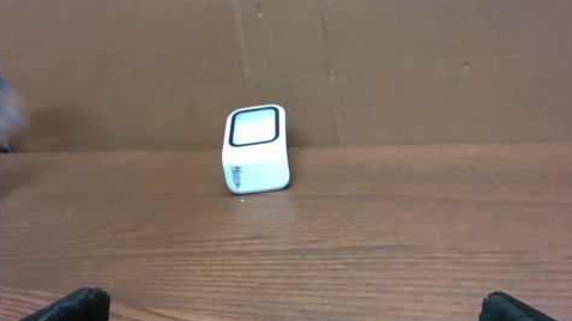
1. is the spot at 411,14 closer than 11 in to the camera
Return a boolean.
False
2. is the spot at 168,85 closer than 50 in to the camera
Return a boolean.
True
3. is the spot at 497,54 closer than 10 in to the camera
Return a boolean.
False
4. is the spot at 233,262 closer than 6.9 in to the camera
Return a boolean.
False
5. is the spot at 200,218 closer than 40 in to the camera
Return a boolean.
True
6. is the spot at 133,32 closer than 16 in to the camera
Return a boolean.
False
